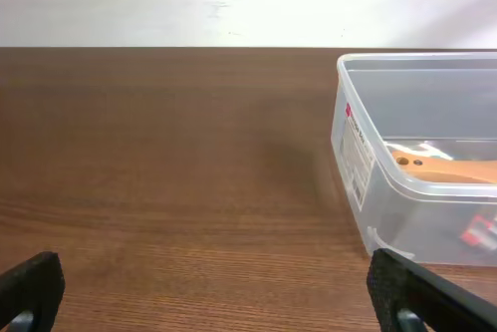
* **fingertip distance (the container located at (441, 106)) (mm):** 352
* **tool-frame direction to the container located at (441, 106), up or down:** down
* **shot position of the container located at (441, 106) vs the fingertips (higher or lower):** higher
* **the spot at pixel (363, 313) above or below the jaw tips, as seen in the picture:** below
